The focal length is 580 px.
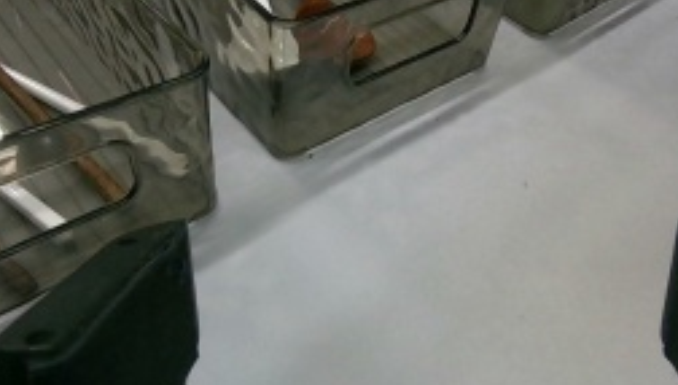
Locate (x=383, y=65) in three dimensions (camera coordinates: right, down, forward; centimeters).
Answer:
(2.6, -7.1, 32.8)

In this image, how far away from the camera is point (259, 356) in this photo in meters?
0.216

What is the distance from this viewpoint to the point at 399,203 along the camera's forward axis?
0.270m

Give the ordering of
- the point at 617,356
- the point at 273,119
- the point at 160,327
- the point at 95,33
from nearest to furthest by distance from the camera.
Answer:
the point at 160,327 < the point at 617,356 < the point at 273,119 < the point at 95,33

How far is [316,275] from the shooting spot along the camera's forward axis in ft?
0.790

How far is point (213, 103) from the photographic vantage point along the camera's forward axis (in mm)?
304

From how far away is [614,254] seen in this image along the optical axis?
25.9 cm

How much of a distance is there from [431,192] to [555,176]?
0.068 m

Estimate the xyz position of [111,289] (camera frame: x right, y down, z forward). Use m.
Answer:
(-0.026, 0.011, 0.070)

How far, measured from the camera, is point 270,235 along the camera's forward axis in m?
0.252

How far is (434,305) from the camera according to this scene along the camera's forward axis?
0.771 feet

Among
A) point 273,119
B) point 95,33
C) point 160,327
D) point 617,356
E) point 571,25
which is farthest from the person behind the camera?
point 571,25

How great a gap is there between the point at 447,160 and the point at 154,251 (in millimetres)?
229

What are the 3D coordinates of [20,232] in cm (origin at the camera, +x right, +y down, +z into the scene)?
(-12.6, 1.6, 23.9)

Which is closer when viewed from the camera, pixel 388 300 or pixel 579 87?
pixel 388 300

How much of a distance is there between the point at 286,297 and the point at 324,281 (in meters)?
0.017

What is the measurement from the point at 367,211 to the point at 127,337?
0.649 feet

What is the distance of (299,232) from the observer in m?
0.255

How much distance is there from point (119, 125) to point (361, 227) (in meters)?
0.110

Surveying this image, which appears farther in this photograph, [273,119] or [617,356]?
[273,119]

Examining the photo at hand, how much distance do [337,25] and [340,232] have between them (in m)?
0.087

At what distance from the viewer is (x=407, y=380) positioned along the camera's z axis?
0.700 feet

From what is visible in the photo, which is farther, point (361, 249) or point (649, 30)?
point (649, 30)
